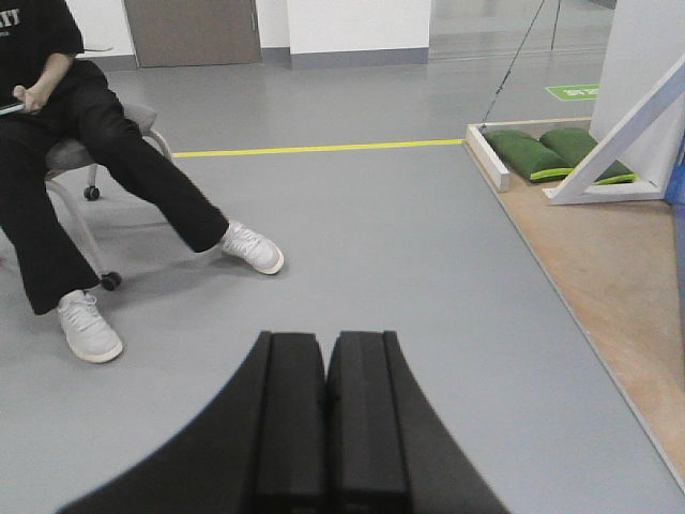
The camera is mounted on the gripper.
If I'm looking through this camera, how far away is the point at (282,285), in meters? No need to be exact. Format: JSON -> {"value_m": 1.64}
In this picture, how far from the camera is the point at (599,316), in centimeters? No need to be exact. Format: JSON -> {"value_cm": 141}
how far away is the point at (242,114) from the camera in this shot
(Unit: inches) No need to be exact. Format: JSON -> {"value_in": 120}
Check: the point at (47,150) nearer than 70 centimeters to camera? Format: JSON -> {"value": false}
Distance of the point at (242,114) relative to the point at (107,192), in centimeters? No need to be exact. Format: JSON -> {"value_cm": 102}
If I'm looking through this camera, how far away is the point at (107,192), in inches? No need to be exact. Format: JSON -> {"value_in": 90}
